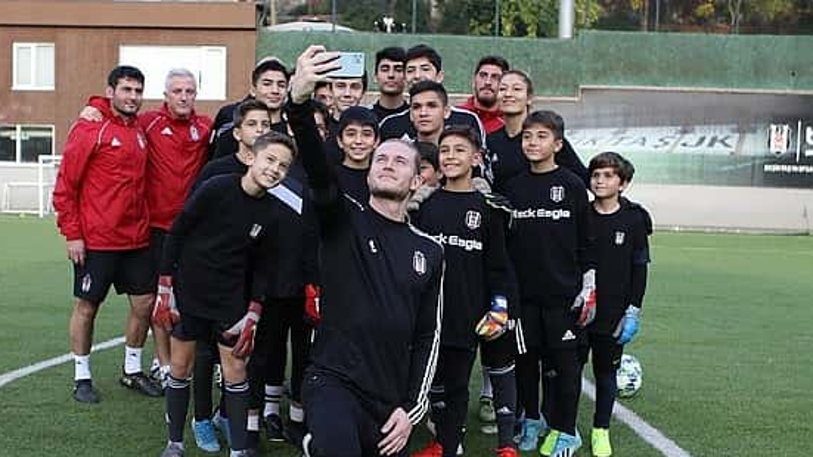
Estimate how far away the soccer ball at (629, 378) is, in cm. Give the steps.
Edge pixels: (630, 354), (629, 398)
True span ≈ 32.3 cm
Apparent span = √((630 - 629)² + (398 - 354)²) = 44 px
Focal length ≈ 1020 px
Depth = focal length · true span / apparent span = 1020 · 32.3 / 44 = 748.8 cm
